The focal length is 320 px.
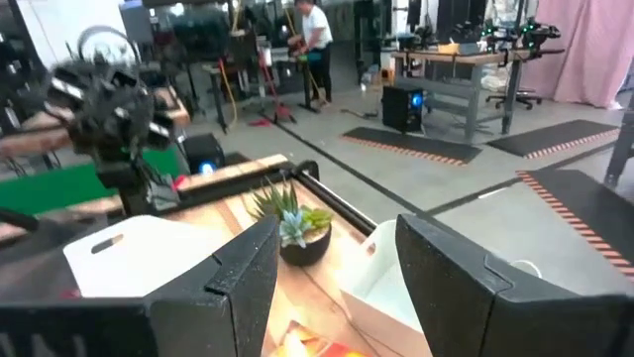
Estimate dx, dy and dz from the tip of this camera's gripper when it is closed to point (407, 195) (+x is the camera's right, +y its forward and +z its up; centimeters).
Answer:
(55.3, 189.7, -7.7)

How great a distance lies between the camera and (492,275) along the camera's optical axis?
67 millimetres

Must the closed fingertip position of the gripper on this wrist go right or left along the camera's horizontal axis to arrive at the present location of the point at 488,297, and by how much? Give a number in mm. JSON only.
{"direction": "right", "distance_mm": 23}

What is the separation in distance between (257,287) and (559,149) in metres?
3.02

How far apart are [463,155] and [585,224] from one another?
914 mm

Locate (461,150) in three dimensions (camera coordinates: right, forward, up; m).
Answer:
(1.127, 2.513, 0.236)

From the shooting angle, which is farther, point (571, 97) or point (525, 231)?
point (571, 97)

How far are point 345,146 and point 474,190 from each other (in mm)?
1064

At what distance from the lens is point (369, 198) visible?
2005 millimetres

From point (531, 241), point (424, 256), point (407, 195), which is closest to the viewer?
point (424, 256)

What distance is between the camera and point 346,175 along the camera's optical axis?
2.27 meters

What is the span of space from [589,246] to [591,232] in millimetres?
125

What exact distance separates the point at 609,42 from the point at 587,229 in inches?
99.92

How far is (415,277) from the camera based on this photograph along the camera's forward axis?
9.2 centimetres

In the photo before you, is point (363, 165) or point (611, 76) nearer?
point (363, 165)

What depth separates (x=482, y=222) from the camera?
1769mm

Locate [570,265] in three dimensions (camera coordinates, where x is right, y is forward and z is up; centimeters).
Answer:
(116.9, 147.4, -39.1)

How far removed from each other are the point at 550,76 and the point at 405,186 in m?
2.69

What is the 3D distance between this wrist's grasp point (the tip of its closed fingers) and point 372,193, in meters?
1.97

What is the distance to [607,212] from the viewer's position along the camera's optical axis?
70.11 inches

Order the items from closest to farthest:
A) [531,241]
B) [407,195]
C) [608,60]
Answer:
1. [531,241]
2. [407,195]
3. [608,60]

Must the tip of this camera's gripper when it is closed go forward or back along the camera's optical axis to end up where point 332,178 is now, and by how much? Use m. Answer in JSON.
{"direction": "forward", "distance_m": 2.128}

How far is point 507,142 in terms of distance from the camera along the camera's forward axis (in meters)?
2.59

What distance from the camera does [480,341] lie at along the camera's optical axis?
0.214 feet

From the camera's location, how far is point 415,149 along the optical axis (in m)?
2.57

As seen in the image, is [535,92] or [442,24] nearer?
[442,24]

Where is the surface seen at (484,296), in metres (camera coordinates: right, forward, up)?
(0.033, 0.063, -0.023)
